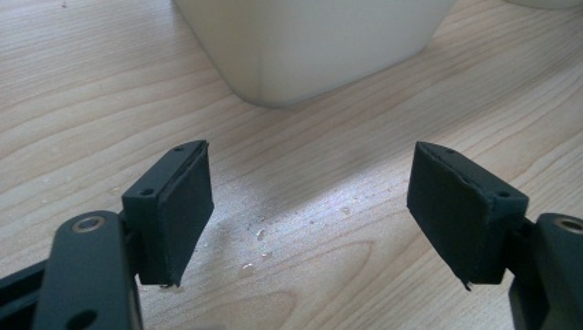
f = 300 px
How much distance lies between the bin at column 310, row 47 and the surface at column 439, row 169, point to point (inches)?
roughly 3.2 inches

So how far away from us is the bin at column 310, row 47 in this picture (inches)?
roughly 5.3 inches

What's the range from the camera to the surface at column 439, row 169 (inches)?
roughly 3.5 inches

quick q: the surface at column 314, row 315 farther from cam than the surface at column 499, row 40?
no

Compared to the surface at column 508, row 255, how much farther from the lens is the surface at column 50, row 165 (inches)?
roughly 2.5 inches

Let me know the depth of the surface at column 373, row 61. [inches]
roughly 6.7 inches

